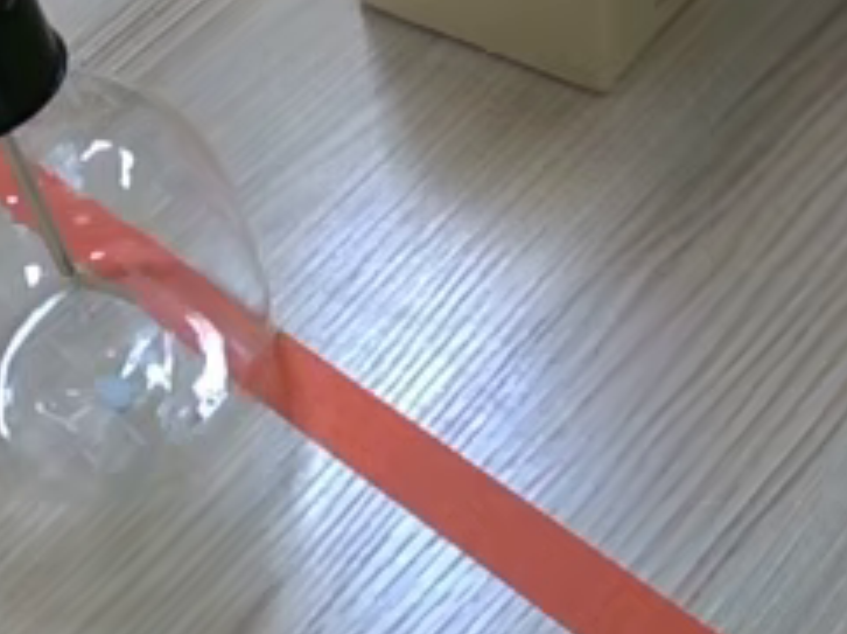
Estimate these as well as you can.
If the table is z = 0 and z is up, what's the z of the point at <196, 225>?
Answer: The point at <196, 225> is 0.062 meters above the table.
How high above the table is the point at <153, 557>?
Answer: Measured up from the table, the point at <153, 557> is at 0.000 meters.
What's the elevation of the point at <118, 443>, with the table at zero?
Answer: The point at <118, 443> is 0.017 meters above the table.
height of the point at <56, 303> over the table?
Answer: Relative to the table, the height of the point at <56, 303> is 0.062 meters.
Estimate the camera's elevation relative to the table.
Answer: The camera is 0.304 meters above the table.
